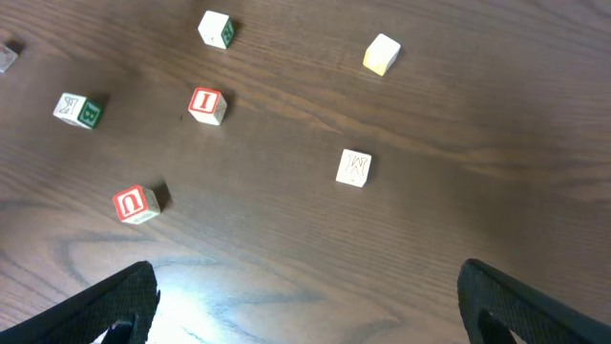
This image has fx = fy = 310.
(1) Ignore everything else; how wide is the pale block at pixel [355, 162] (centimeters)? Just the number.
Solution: 3.0
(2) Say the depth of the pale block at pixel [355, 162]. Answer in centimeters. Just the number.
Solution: 32.5
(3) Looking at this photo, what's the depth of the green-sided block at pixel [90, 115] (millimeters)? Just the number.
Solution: 367
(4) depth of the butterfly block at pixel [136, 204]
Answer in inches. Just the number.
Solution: 12.6
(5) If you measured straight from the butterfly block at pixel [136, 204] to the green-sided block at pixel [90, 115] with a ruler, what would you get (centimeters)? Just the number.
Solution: 13.9
